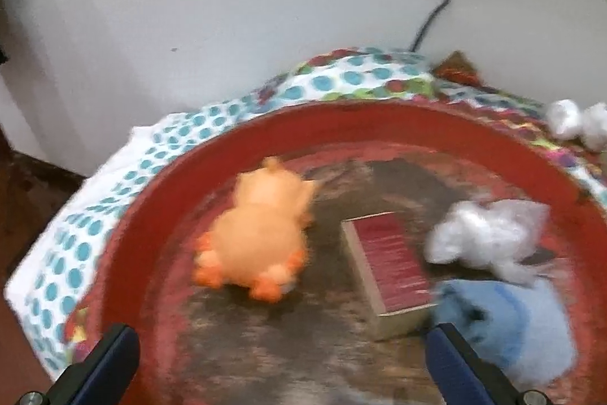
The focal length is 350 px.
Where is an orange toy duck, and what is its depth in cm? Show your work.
Pixel: (259, 239)
Edge pixels: (222, 212), (307, 259)
Apparent size = √((307 − 222)² + (259 − 212)²) = 97 px
Actual size ≈ 5.1 cm
Distance from the camera = focal length × actual size ÷ apparent size = 350 × 5.1 ÷ 97 = 18.4 cm
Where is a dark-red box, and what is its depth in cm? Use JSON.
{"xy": [392, 264], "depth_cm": 16.6}
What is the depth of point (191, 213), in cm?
24.6
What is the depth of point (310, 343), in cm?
17.3
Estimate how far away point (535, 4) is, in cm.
27.3
